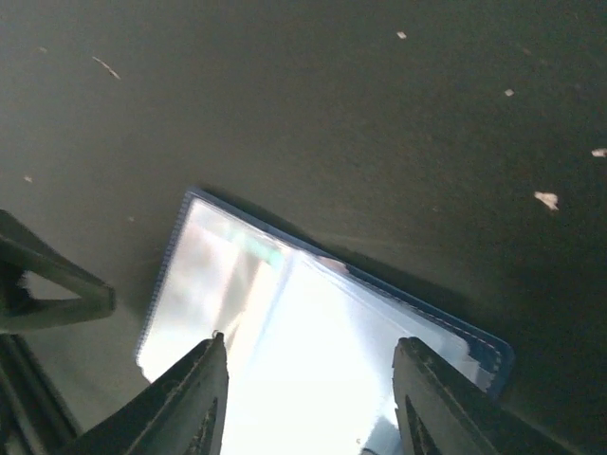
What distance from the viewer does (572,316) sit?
105 millimetres

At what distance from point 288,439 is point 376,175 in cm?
10.6

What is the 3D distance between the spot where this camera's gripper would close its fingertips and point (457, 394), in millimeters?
41

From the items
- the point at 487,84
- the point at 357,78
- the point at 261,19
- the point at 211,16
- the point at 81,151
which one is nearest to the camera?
the point at 487,84

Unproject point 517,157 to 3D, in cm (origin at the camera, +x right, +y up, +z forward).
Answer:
(6.9, 2.2, 11.6)

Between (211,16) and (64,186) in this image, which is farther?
(64,186)

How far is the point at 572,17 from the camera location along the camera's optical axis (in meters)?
0.112

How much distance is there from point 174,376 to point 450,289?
0.301 ft

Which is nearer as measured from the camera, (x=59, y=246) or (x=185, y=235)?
(x=185, y=235)

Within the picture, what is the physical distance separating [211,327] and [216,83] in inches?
4.88

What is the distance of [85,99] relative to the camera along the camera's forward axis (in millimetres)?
269

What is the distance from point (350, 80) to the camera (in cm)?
15.1

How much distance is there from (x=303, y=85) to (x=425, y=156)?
6.6 centimetres

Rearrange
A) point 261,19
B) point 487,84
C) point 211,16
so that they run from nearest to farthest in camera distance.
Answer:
point 487,84
point 261,19
point 211,16

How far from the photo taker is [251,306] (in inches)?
6.18

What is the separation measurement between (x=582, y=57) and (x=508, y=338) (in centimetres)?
8.7

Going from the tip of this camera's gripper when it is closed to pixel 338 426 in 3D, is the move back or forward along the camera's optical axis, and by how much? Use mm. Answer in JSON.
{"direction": "forward", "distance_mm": 34}

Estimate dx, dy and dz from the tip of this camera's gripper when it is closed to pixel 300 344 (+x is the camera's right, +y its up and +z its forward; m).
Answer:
(-0.003, -0.011, 0.046)

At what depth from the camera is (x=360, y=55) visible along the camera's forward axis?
15.0 cm

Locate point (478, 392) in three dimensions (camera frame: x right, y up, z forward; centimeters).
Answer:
(3.1, -2.9, 6.4)

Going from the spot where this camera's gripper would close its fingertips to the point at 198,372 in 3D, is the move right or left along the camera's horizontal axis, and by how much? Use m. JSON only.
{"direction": "left", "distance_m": 0.023}

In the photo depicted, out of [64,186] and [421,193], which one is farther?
[64,186]

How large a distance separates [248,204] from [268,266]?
0.037 meters

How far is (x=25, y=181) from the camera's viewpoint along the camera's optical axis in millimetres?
314

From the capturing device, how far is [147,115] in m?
0.225

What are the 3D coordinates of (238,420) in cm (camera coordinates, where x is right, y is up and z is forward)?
(-2.6, -8.1, 15.6)

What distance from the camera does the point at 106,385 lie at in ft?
0.735
